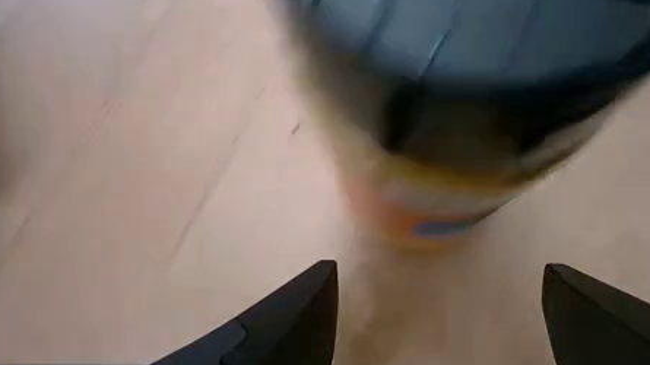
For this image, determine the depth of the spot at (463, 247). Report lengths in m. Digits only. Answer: 0.139
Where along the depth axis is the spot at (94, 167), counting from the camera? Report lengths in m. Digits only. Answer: 0.162
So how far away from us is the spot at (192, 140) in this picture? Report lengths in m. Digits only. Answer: 0.160
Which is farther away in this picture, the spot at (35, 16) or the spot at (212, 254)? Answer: spot at (35, 16)
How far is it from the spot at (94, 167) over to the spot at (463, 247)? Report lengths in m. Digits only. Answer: 0.120
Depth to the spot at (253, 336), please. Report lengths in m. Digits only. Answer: 0.071
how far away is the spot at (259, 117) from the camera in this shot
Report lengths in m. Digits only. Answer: 0.158
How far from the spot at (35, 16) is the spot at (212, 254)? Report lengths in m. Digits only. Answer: 0.106
